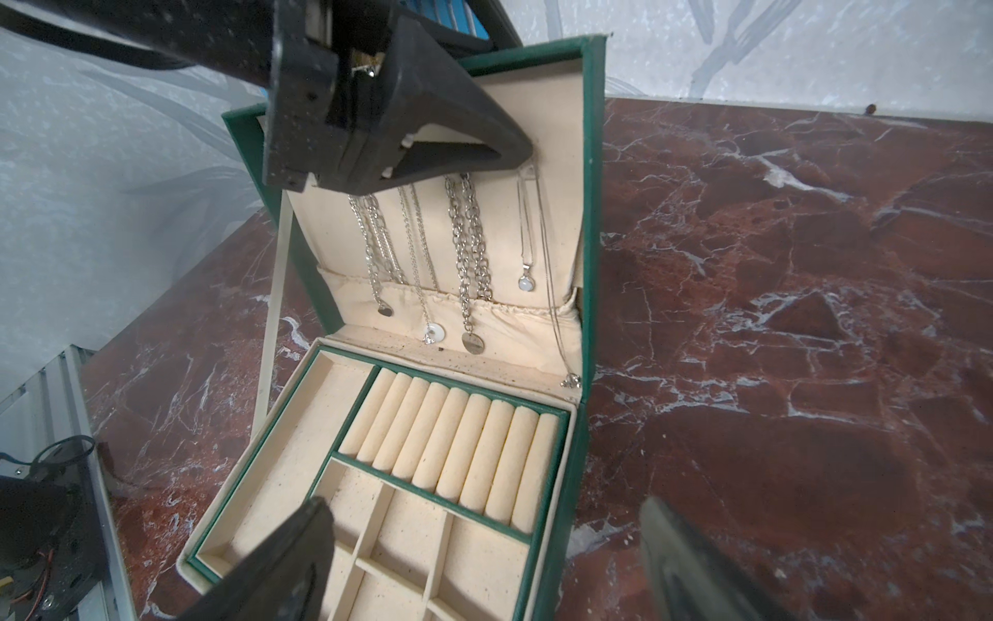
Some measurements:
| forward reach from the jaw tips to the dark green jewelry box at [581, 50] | 9.2 centimetres |
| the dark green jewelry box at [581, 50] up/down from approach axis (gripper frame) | up 11.1 centimetres |
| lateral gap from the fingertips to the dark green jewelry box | right 3.4 centimetres |
